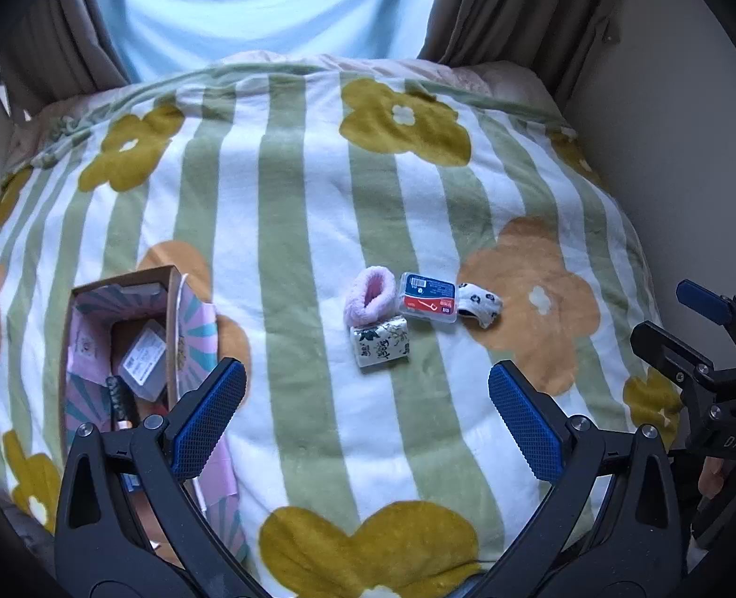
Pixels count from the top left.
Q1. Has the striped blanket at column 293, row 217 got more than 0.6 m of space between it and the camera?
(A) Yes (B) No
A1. (B)

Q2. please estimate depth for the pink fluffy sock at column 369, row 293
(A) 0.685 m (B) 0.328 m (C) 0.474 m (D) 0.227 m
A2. (B)

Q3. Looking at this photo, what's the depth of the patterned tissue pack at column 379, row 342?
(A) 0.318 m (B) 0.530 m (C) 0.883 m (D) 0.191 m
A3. (A)

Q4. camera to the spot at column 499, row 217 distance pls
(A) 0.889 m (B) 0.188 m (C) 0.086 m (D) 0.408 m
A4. (D)

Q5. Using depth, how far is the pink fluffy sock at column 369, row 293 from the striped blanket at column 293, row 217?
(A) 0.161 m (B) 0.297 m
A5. (A)

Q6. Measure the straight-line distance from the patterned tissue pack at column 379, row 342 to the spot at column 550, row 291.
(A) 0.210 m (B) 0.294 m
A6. (B)

